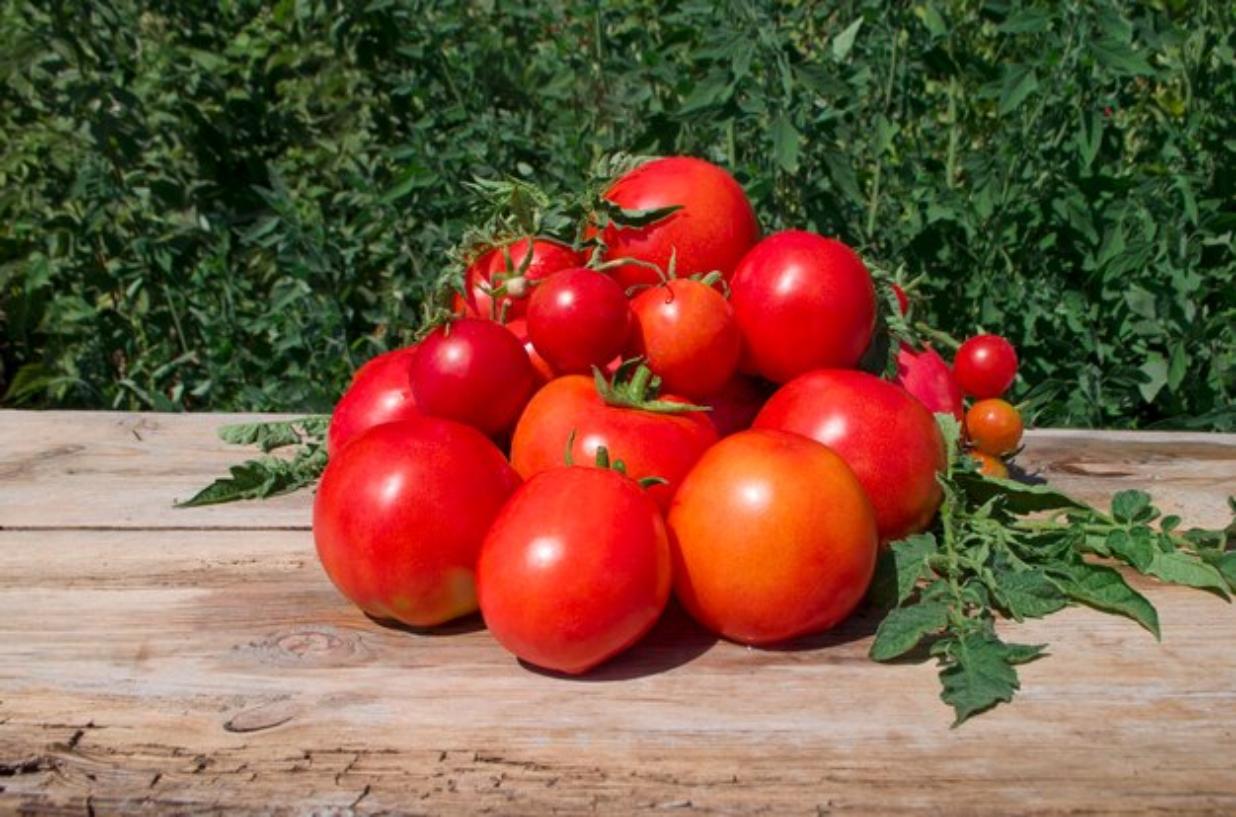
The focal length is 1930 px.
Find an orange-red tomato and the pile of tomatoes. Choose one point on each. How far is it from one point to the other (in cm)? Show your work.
Orange-red tomato: at (771, 537), depth ≈ 66.3 cm
Pile of tomatoes: at (646, 435), depth ≈ 70.4 cm
Difference across the image ≈ 5.4 cm
Depth difference = 70.4 - 66.3 = 4.1 cm
Distance = √(difference across the image² + depth difference²) = √(5.4² + 4.1²) = 6.8 cm
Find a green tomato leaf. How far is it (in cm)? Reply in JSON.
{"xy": [982, 671], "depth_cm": 64.9}
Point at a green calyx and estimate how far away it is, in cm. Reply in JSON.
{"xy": [636, 389], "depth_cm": 70.7}
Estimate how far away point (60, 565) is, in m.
0.78
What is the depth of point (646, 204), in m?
0.78
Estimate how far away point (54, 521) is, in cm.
82.6
